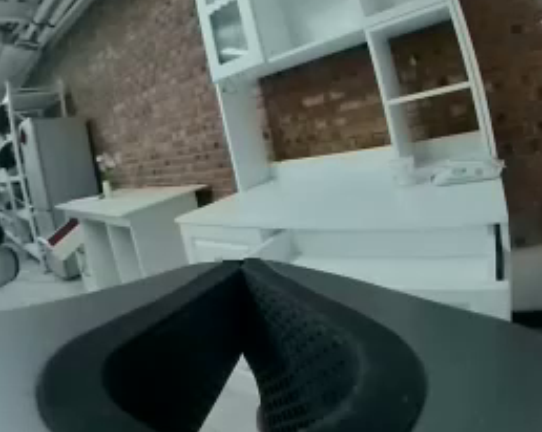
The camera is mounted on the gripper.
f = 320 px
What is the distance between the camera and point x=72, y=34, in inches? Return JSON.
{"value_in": 96.3}
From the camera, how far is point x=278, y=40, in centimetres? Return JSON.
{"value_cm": 114.8}
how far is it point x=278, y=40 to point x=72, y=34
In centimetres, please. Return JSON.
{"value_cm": 261.6}
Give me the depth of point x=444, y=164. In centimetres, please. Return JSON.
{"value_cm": 80.4}
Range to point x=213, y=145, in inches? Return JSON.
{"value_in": 71.4}
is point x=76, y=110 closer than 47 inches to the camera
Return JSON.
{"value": false}
